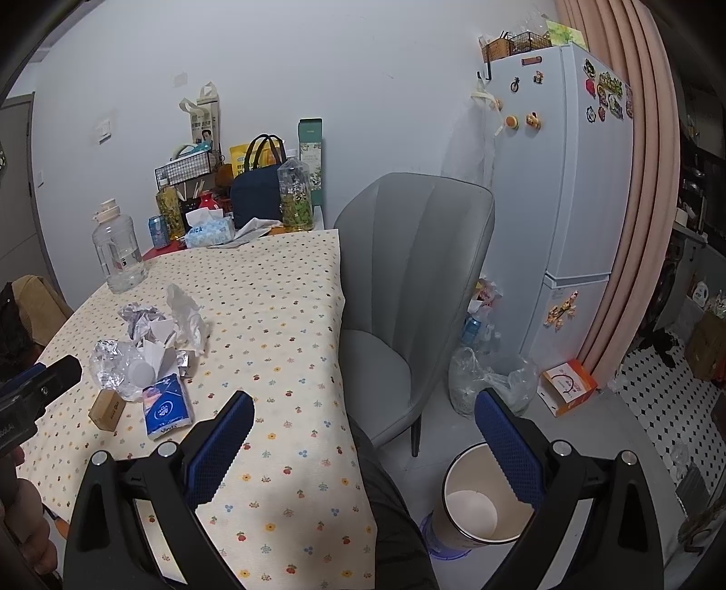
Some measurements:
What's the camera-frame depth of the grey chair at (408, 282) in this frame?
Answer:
From where the picture was taken, the grey chair at (408, 282) is about 67.8 centimeters away.
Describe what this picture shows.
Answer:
It shows a home dining area where a table with a patterned cloth holds crumpled rubbish, a glass jar and other items, with a chair, a fridge and a bin nearby and dark gripper jaws in the foreground.
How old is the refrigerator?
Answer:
I can't tell the refrigerator's age from a photo.
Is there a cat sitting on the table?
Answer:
No, there isn't.
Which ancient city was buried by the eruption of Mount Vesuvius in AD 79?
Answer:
Pompeii
